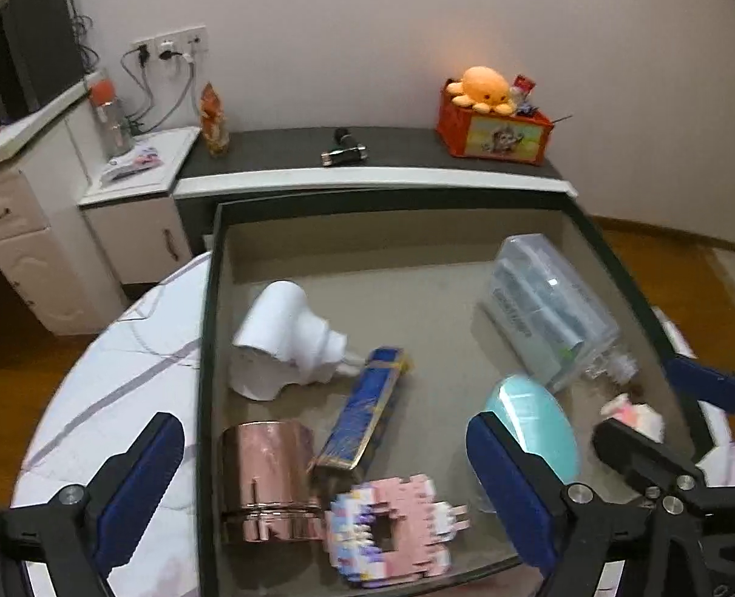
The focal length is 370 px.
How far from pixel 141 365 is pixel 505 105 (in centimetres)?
110.2

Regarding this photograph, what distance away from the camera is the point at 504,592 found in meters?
0.141

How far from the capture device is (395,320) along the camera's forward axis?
247 millimetres

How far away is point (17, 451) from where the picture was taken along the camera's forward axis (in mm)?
695

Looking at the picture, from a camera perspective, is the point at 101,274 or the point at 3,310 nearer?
the point at 101,274

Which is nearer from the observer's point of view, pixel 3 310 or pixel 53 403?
pixel 53 403

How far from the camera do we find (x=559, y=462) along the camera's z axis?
0.484 ft

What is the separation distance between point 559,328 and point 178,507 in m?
0.233

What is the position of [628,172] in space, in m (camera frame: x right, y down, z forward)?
(1.244, -0.590, 1.370)

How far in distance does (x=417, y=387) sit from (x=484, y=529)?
9.3 centimetres

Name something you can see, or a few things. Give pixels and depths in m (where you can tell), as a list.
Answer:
- white hair dryer (280, 337): 0.174 m
- rose-gold metal cup (267, 474): 0.138 m
- teal oval case (538, 422): 0.163 m
- orange toy box (495, 125): 0.981 m
- clear plastic box (544, 307)
- striped tablecloth (119, 398): 0.192 m

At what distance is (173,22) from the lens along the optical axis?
2.541 ft

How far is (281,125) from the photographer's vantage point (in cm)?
111.6

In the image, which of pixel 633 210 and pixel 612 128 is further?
pixel 633 210

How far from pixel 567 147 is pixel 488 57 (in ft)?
1.700

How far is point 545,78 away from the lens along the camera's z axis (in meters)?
1.060

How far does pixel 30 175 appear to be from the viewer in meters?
0.574

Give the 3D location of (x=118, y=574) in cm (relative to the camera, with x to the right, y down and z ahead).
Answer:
(-12.6, 14.6, 12.2)
